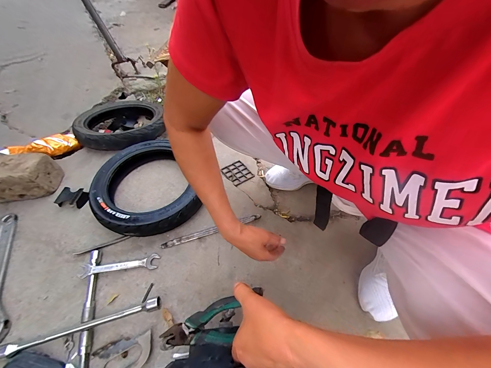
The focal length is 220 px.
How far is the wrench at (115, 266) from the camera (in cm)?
57.6
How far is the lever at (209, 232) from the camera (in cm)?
64.4
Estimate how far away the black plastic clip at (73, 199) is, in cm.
68.6
